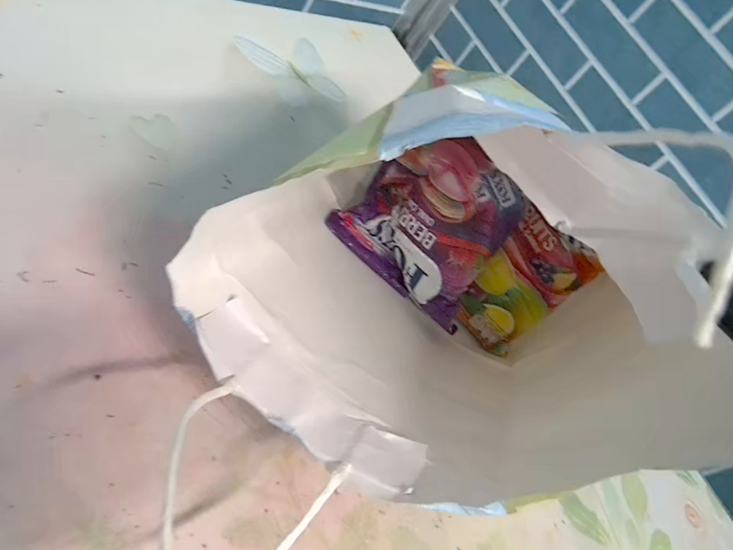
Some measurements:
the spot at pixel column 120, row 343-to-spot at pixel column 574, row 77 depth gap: 0.35 m.
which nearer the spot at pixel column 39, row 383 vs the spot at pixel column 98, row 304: The spot at pixel column 39, row 383.
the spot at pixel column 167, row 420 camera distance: 0.27 m.
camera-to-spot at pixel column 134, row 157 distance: 0.35 m.
